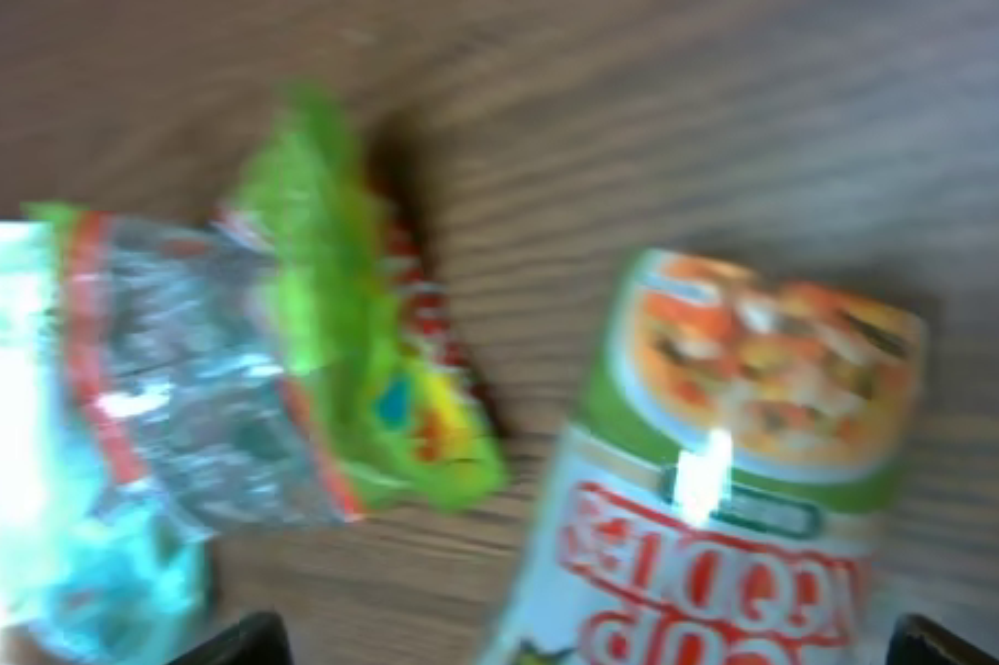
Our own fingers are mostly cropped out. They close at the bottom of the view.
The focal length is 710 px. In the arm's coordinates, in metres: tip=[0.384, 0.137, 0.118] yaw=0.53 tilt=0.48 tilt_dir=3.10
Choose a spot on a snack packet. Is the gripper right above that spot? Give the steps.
Snack packet: pixel (378, 350)
Spot straight below the gripper: (678, 540)
Gap right in the image ≈ -0.113 m
Gap up in the image ≈ 0.025 m
Image right, in the arm's axes = (cos(yaw), sin(yaw)) = (cos(0.53), sin(0.53)) = (0.863, 0.506)
Image up, in the arm's axes = (-sin(yaw), cos(yaw)) = (-0.506, 0.863)
Move = gap right * image right + gap up * image up = -0.113 * (0.863, 0.506) + 0.025 * (-0.506, 0.863) = (-0.110, -0.036) m
Target = tip + move = (0.384, 0.137) + (-0.110, -0.036) = (0.274, 0.101) m
Length of the move = sqrt((-0.110)^2 + (-0.036)^2) = 0.116 m
Lined up (within 0.02 m)? 0.116 >= 0.02, so no
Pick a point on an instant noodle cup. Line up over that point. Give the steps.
Instant noodle cup: pixel (661, 661)
Spot straight below the gripper: (678, 540)
Gap right in the image ≈ -0.001 m
Gap up in the image ≈ -0.023 m
Image right, in the arm's axes = (cos(yaw), sin(yaw)) = (cos(0.53), sin(0.53)) = (0.863, 0.506)
Image up, in the arm's axes = (-sin(yaw), cos(yaw)) = (-0.506, 0.863)
Move = gap right * image right + gap up * image up = -0.001 * (0.863, 0.506) + (-0.023) * (-0.506, 0.863) = (0.011, -0.020) m
Target = tip + move = (0.384, 0.137) + (0.011, -0.020) = (0.395, 0.117) m
Length of the move = sqrt(0.011^2 + (-0.020)^2) = 0.023 m
Lined up already (within 0.02 m)? 0.023 >= 0.02, so no
